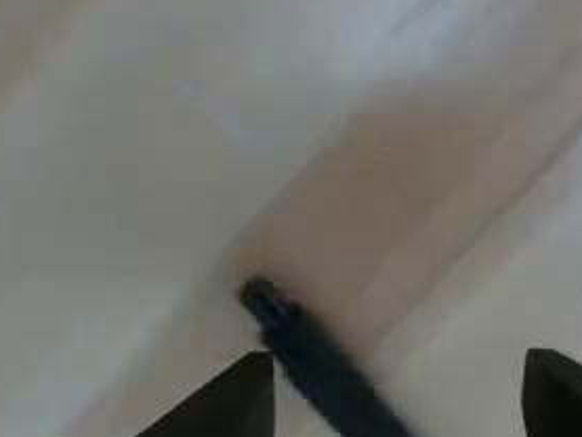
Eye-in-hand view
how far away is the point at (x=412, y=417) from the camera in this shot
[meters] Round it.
0.14 meters

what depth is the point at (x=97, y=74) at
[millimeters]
110 millimeters

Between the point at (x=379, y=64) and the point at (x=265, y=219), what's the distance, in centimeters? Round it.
3 centimeters

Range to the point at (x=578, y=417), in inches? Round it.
3 inches

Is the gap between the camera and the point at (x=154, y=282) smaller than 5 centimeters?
No

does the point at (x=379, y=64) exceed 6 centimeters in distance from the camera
Yes

